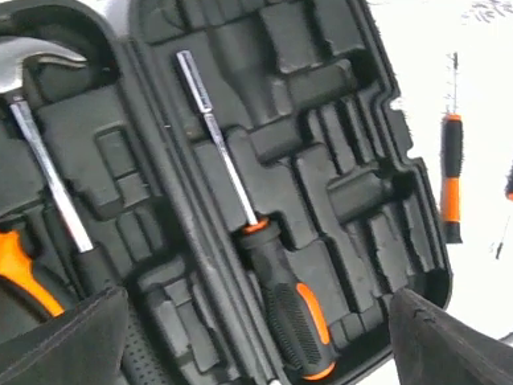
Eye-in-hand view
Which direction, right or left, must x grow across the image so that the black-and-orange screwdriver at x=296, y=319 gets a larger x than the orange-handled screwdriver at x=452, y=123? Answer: Left.
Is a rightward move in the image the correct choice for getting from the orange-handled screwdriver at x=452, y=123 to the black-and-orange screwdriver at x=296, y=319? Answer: No.
